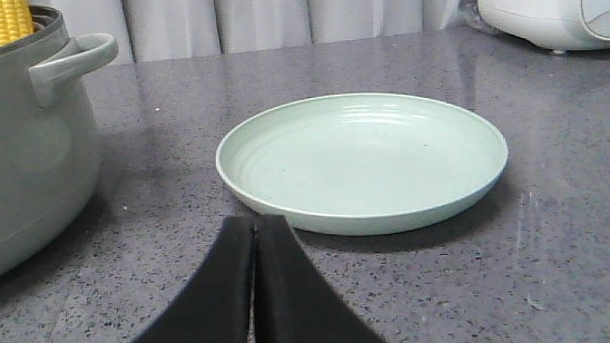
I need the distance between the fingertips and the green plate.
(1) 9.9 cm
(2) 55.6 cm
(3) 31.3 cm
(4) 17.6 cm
3
